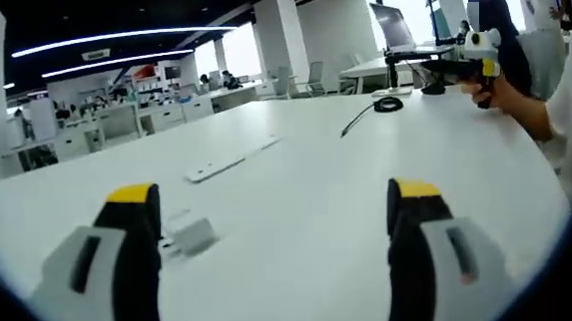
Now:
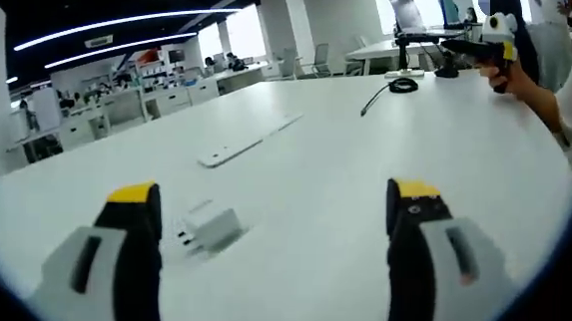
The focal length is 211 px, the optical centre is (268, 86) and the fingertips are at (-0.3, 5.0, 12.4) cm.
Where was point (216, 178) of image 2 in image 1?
[199, 193]
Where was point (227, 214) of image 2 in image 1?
[201, 223]
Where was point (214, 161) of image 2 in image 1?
[198, 177]
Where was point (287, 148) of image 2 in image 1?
[270, 166]
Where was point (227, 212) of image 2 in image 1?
[201, 221]
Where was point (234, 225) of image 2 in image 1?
[208, 234]
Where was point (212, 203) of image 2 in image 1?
[190, 212]
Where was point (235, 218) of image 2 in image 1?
[209, 227]
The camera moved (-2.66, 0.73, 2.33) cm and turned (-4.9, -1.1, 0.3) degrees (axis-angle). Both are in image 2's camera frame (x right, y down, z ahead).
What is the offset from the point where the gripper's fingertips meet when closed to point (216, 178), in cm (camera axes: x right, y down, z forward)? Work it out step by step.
In image 1: (199, 193)
Lens distortion: too large to triangulate
Depth ≈ 29.8 cm
Right of the camera ≈ -8.1 cm
Down from the camera ≈ 14.3 cm
Offset = (right, down, depth) − fingertips = (-8.1, 14.3, 29.8) − (-0.3, 5.0, 12.4) = (-7.8, 9.3, 17.4) cm
Between the fingers? no
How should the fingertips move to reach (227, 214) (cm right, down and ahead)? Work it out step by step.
In image 1: (201, 223)
Lens distortion: too large to triangulate
Depth ≈ 17.2 cm
Right of the camera ≈ -4.0 cm
Down from the camera ≈ 12.3 cm
Offset = (right, down, depth) − fingertips = (-4.0, 12.3, 17.2) − (-0.3, 5.0, 12.4) = (-3.7, 7.3, 4.8) cm
Between the fingers? no
